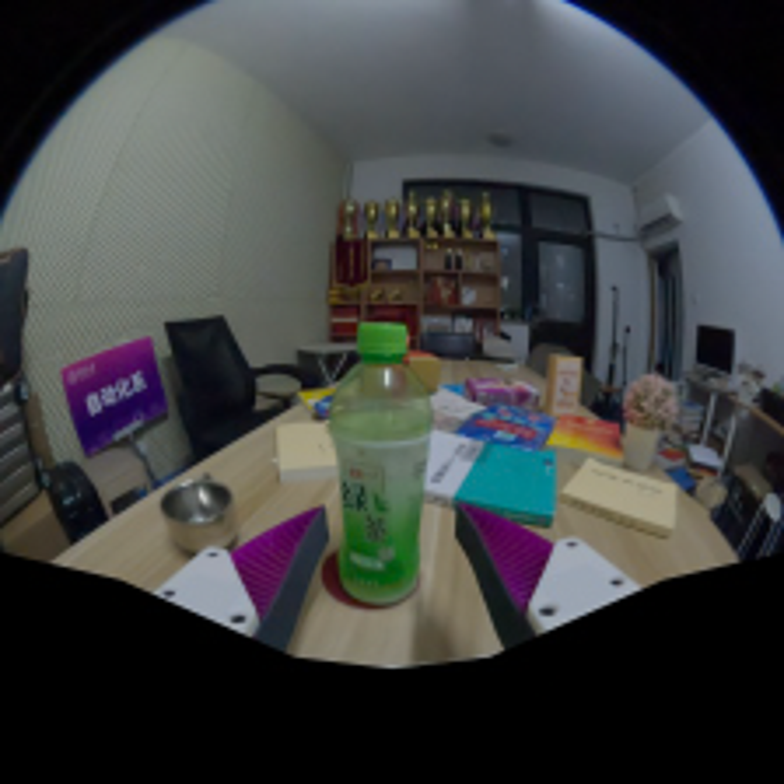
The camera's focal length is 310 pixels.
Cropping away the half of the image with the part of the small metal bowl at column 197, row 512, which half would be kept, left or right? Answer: Right
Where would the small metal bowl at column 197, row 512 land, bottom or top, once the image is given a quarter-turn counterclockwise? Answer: Bottom
